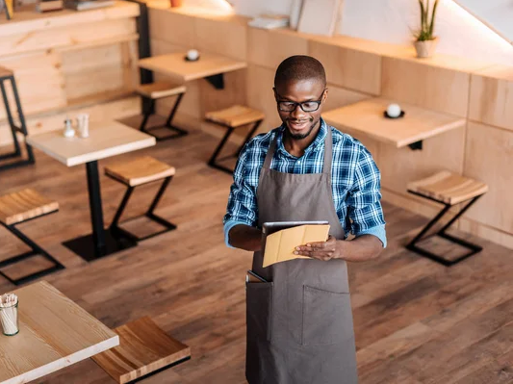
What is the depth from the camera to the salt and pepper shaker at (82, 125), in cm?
485.9
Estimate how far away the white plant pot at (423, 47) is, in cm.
505.9
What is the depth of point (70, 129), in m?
4.875
